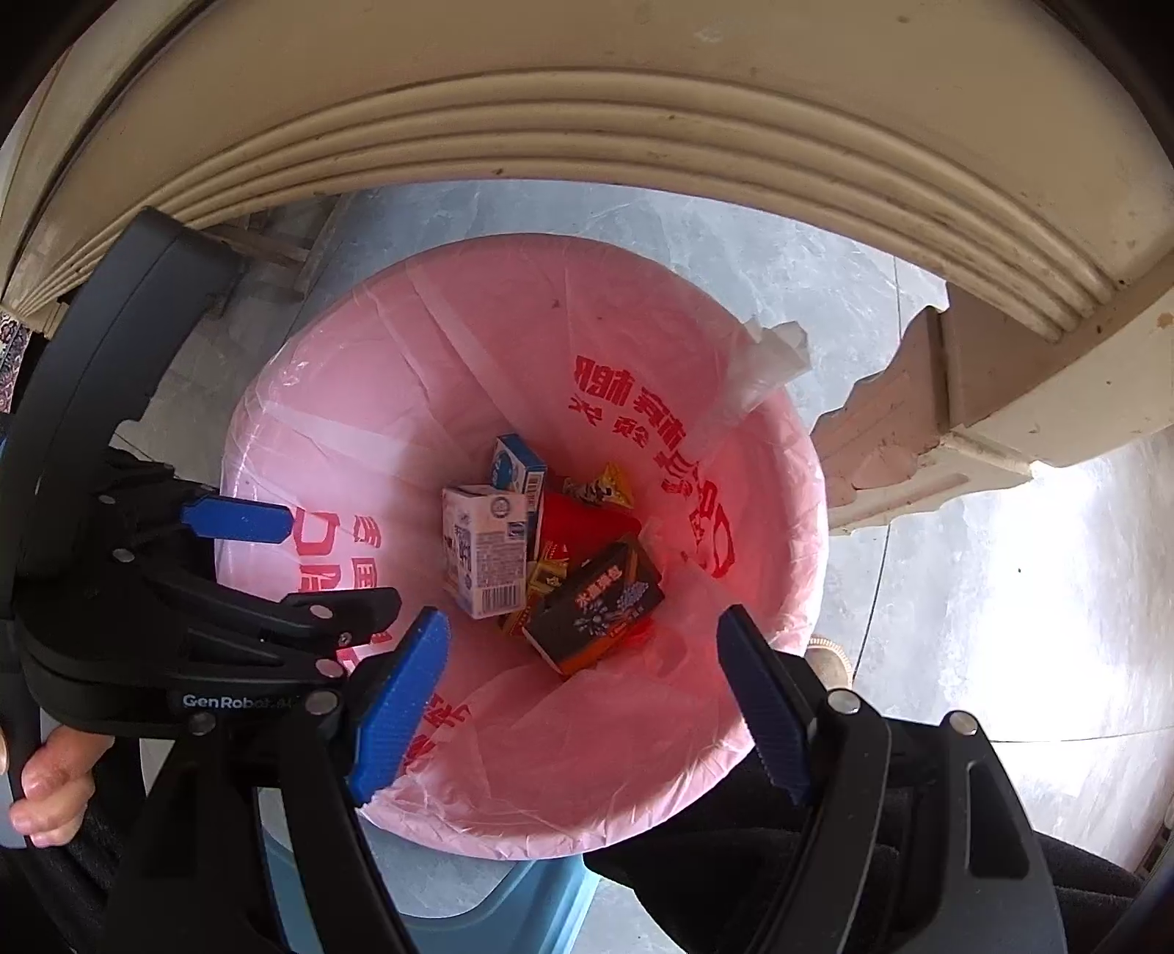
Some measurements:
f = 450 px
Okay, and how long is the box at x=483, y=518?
9.1 cm
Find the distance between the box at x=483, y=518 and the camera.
29.9 cm
